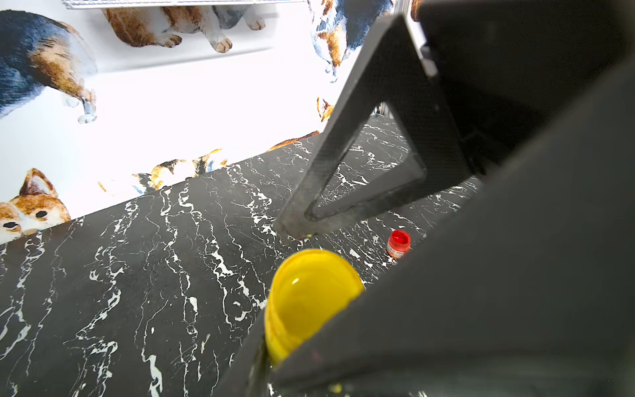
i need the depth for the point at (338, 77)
731 mm, roughly.
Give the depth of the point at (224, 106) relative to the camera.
It's roughly 577 mm from the lens.
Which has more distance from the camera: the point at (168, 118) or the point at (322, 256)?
The point at (168, 118), it's more distant.
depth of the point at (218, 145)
About 611 mm.
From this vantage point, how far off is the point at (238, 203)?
Roughly 482 mm.
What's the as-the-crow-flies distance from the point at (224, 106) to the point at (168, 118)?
Straight line: 133 mm.
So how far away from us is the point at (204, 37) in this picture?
The camera is 497 mm from the point at (204, 37).
